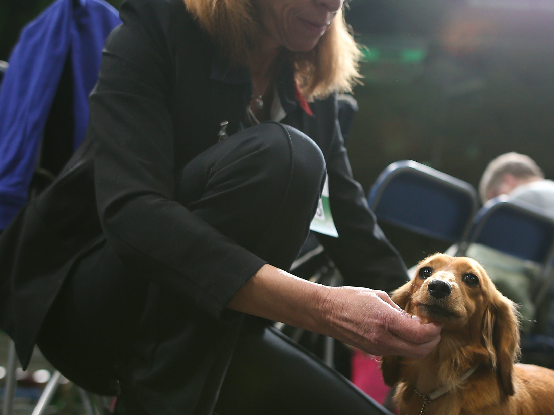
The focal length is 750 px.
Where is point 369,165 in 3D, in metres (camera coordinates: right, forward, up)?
(0.48, 3.86, 0.22)

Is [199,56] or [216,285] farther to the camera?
[199,56]

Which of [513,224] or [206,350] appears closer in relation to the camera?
[206,350]

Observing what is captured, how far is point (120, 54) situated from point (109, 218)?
31 centimetres

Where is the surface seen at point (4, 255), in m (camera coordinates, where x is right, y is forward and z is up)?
(-0.47, 1.35, -0.08)

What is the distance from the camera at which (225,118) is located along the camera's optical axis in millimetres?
1321

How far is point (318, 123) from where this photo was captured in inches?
60.0

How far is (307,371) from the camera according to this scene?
1392mm

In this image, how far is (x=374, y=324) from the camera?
2.85 feet

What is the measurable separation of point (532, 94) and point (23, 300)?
9.59 meters

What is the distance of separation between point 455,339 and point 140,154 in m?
0.56

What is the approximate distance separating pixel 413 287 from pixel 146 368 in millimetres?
436

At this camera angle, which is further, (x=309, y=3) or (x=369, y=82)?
(x=369, y=82)

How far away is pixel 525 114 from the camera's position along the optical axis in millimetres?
10267

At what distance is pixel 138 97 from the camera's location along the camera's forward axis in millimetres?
1188

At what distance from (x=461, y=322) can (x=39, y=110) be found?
3.31ft

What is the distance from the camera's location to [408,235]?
2321mm

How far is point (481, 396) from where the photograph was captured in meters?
1.16

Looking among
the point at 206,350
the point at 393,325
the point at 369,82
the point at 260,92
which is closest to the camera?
the point at 393,325

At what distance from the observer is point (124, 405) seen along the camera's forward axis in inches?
54.1

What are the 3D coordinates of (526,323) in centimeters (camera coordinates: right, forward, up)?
(79, 234, -37)

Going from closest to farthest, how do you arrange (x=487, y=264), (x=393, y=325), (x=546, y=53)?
(x=393, y=325) < (x=487, y=264) < (x=546, y=53)

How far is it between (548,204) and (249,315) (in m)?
2.13
